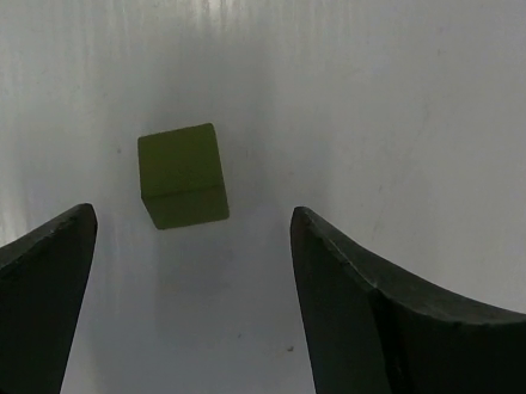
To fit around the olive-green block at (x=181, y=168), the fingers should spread 0.03 m.
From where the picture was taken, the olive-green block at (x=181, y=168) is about 0.17 m away.
